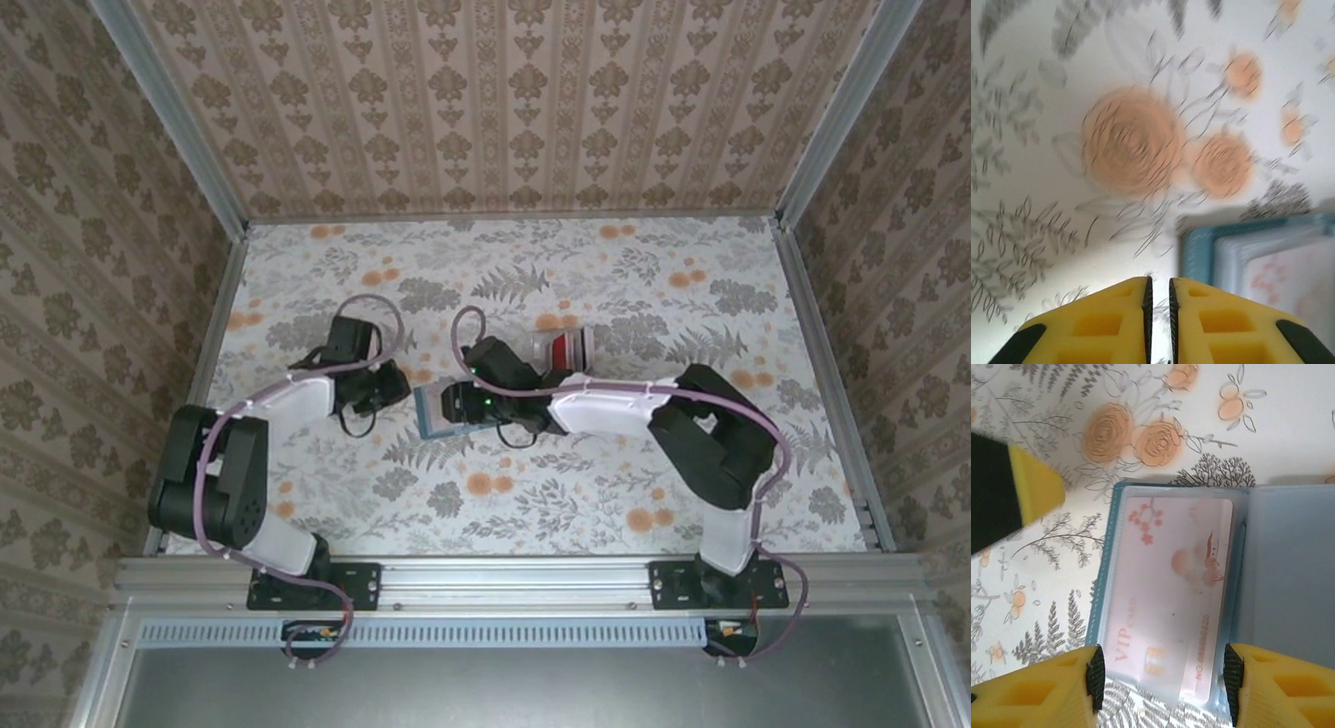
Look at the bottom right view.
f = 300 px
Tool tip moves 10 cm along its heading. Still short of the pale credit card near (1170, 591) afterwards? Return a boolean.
false
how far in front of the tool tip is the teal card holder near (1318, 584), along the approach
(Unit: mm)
roughly 24 mm
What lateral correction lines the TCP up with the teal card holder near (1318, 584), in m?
right by 0.058 m
